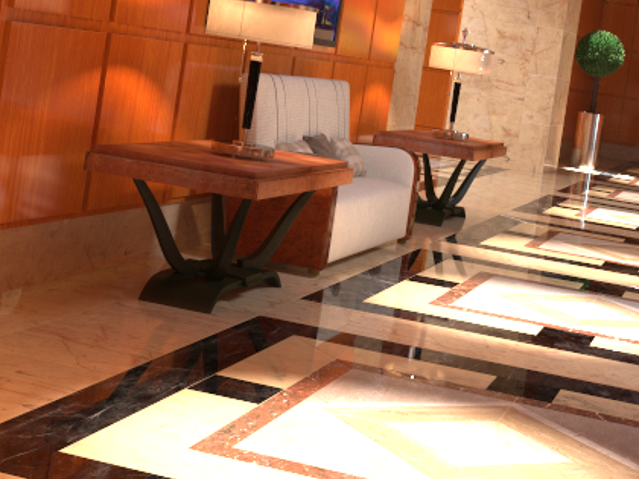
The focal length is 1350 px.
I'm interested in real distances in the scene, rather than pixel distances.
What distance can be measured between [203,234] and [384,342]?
6.78 ft

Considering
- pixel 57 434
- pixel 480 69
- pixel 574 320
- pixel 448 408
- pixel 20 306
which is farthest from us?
pixel 480 69

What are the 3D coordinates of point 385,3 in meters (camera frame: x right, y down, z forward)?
(0.47, -1.69, 9.57)

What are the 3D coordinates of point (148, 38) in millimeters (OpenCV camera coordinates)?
(-761, -893, 5984)

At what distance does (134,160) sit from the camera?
5244 mm

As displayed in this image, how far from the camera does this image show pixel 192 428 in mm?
3879

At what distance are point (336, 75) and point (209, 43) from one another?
2.17 metres

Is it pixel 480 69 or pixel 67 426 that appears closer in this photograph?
pixel 67 426

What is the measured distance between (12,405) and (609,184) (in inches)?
518

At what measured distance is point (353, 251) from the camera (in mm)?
7110

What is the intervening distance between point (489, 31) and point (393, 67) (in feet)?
22.1

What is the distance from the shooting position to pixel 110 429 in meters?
3.76

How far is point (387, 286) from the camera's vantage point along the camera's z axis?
21.9 ft

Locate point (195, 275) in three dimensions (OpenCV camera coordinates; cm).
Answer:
(-51, 15, 568)

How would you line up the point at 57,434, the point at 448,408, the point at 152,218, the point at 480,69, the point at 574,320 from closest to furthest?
1. the point at 57,434
2. the point at 448,408
3. the point at 152,218
4. the point at 574,320
5. the point at 480,69

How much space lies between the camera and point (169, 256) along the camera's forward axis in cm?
563

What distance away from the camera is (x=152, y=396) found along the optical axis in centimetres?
415

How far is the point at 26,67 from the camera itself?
16.6 feet

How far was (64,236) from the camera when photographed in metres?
5.71

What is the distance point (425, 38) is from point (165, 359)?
6933 millimetres

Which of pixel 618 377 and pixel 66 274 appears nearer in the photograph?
pixel 618 377

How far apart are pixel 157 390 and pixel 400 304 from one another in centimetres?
219

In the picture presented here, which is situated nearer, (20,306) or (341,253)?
(20,306)
